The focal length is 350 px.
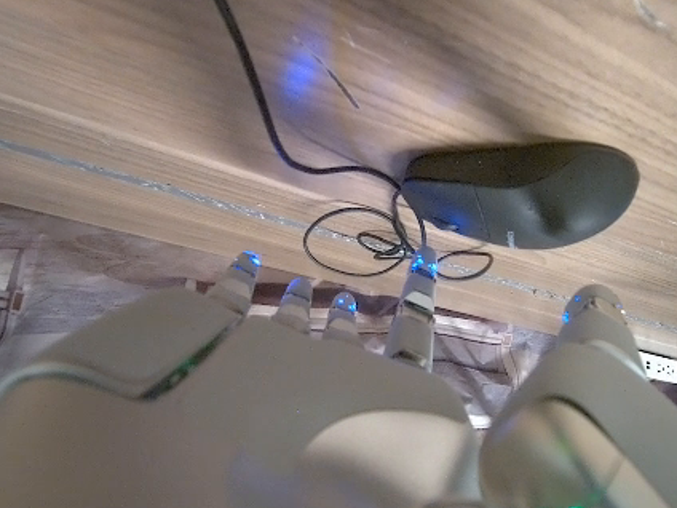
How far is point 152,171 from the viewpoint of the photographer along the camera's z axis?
282 mm

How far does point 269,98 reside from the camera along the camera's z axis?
16.0cm

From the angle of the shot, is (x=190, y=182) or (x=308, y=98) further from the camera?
(x=190, y=182)

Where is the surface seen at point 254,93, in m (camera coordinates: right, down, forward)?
(-0.035, -0.064, 0.160)

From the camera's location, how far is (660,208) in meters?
0.17

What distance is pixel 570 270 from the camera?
0.29 meters

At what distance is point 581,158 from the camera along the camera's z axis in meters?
0.13

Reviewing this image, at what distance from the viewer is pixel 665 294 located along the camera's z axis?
0.968ft

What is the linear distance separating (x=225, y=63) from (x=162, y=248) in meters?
0.44

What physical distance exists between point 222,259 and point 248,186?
1.008 ft

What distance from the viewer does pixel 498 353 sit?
65.8 cm

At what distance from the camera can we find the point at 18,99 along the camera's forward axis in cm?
22.1

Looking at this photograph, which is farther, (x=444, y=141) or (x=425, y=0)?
(x=444, y=141)

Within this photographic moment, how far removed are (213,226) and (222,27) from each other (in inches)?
11.66

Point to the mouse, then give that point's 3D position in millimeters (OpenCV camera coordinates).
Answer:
[522, 194], at (80, -24, 145)

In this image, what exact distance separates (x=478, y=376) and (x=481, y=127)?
589 mm

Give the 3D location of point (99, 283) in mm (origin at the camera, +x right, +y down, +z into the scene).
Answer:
(-302, 36, 500)

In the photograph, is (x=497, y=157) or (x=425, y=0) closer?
(x=425, y=0)
